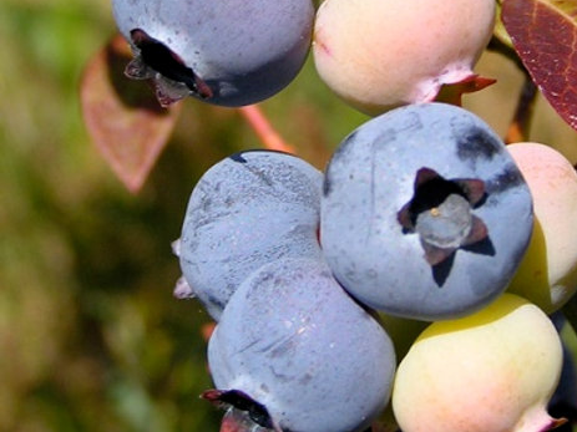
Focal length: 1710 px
The 3D distance between point (x=411, y=93) and the blueberry located at (x=425, y=213) comes to 1 cm.
The camera depth at point (x=272, y=65) is 12 cm.
The z-distance from the camera to the cluster of blueberry located at (x=406, y=184) is 11 cm.
Measured from the camera, the blueberry located at (x=425, y=213) is 11 cm away.
From the viewpoint of this photo, the unripe white berry located at (x=404, y=25) is 12 cm away.
